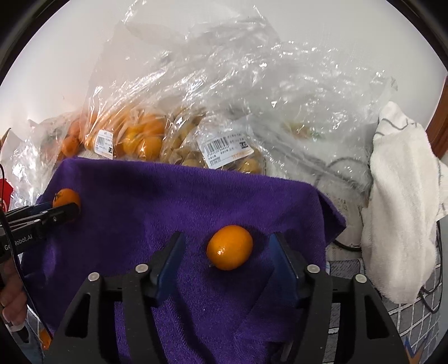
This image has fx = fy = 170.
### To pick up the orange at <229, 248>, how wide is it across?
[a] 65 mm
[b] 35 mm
b

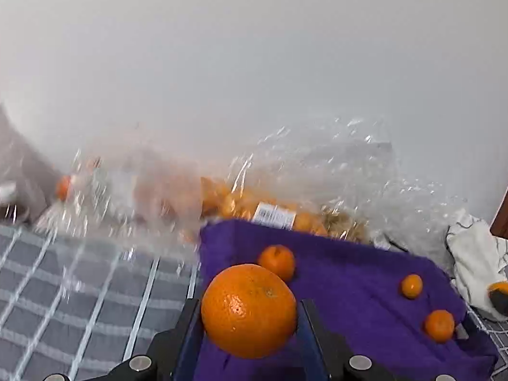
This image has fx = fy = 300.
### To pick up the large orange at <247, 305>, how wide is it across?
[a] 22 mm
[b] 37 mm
b

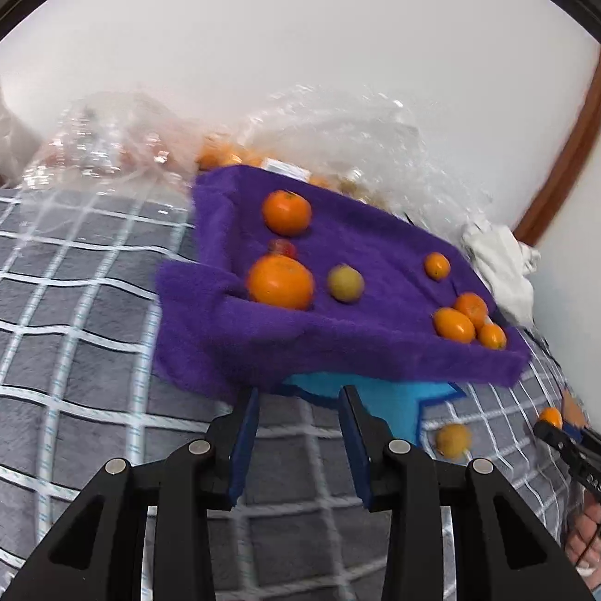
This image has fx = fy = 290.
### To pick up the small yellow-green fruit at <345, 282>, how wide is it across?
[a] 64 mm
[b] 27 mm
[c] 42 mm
b

